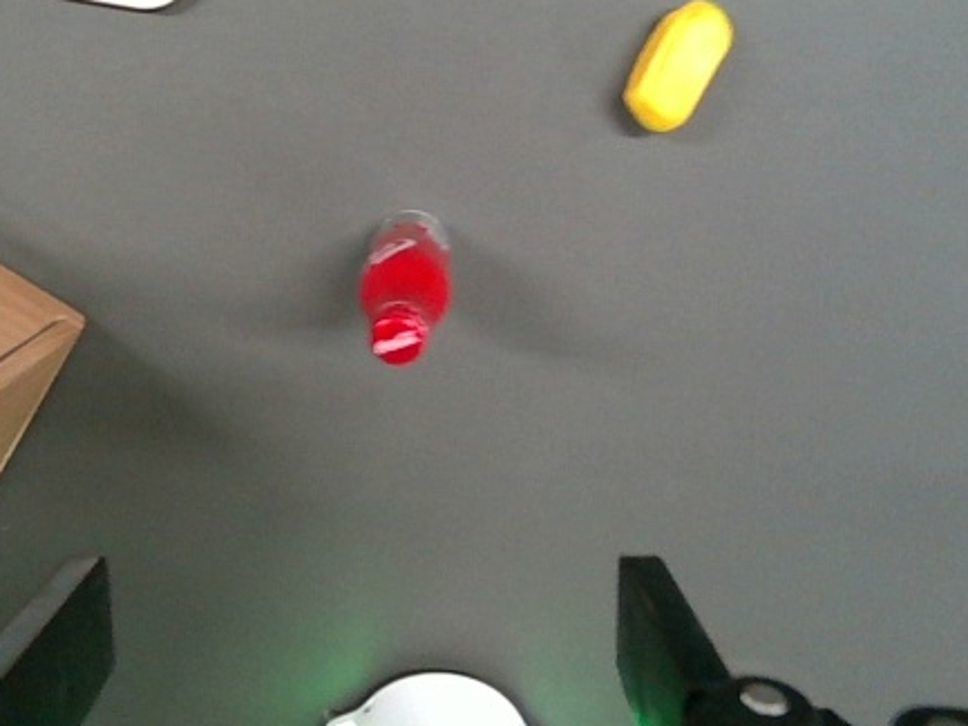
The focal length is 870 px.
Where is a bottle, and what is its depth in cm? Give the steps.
Location: (405, 289)
Endpoints: (361, 288), (450, 288)
Span in pixels = 450 - 361 = 89 px
Actual span: about 5.1 cm
Depth = focal length * actual span / span in pixels = 870 * 5.1 / 89 = 49.9 cm
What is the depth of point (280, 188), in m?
0.58
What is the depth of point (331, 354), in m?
0.61
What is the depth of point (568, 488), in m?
0.64
